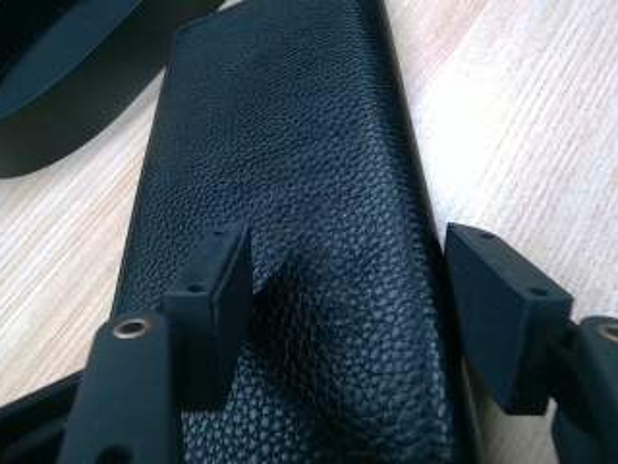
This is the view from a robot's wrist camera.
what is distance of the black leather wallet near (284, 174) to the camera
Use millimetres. Approximately 119 millimetres.
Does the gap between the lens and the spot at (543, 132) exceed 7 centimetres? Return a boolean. True
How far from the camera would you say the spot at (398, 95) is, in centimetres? It's about 12.7 centimetres away.
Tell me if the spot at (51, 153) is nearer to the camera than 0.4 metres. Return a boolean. True
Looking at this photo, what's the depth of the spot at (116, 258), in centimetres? Roughly 16.1 centimetres.
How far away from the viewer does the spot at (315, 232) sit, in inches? Depth: 4.0 inches.
